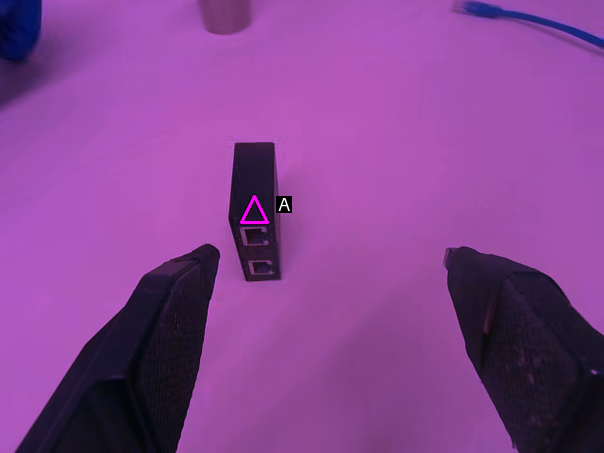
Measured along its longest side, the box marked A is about 6.8 cm.
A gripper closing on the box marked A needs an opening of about 2.1 cm.
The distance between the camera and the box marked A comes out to 15.9 cm.
